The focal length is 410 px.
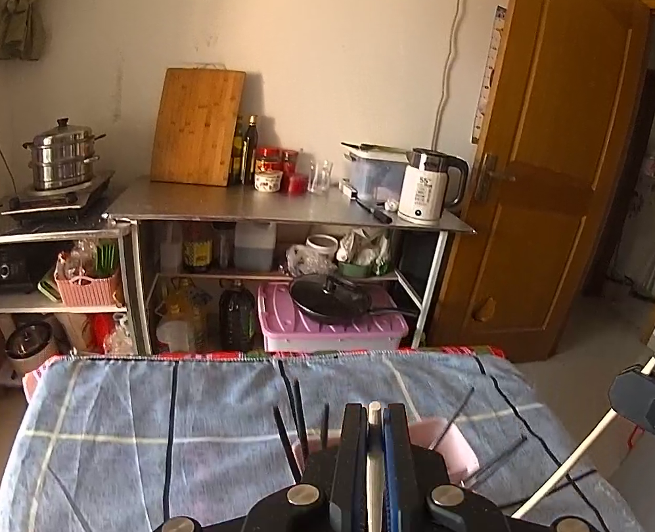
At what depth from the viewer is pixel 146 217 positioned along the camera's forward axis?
110.2cm

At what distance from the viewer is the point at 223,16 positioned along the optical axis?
50.95 inches

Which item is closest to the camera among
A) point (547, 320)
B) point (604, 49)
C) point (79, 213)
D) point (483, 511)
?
point (483, 511)

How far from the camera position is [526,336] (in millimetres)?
1797

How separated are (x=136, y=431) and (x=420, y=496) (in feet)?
1.551

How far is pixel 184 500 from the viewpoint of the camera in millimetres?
357

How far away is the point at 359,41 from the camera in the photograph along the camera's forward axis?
143.2cm

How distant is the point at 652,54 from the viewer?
80.53 inches

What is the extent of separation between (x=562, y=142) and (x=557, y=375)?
3.914 ft

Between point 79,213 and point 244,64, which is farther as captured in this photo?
point 244,64

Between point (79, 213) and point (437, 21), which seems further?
point (437, 21)

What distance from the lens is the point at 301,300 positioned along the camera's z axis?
141.4 centimetres

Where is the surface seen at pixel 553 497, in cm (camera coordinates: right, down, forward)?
(27.9, 28.8, 38.8)

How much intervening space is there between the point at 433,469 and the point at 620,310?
353.7cm

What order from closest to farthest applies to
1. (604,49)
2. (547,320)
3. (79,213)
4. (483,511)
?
(483,511) < (79,213) < (604,49) < (547,320)

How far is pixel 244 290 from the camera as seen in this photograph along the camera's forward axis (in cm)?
167.3

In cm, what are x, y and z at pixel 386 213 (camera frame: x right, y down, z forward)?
(19.5, -17.9, 134.2)

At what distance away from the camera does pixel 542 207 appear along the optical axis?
58.84 inches

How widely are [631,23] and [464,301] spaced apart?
5.019 ft

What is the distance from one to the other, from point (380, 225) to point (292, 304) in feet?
1.540

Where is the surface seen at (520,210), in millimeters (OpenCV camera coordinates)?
(762, -238, 1477)

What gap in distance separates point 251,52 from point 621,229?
3.106 metres
